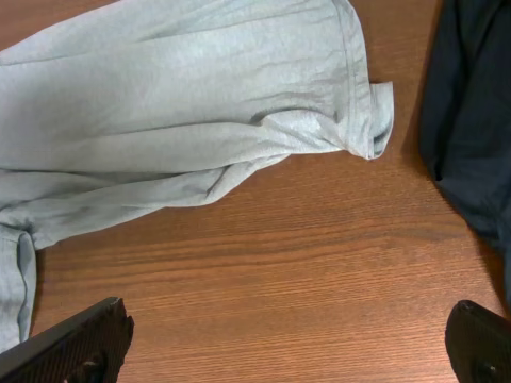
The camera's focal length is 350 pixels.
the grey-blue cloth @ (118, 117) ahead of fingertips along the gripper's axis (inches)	11.8
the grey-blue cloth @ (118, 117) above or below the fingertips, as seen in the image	above
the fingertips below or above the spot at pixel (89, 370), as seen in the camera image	above
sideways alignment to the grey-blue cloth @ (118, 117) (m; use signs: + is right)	-0.186
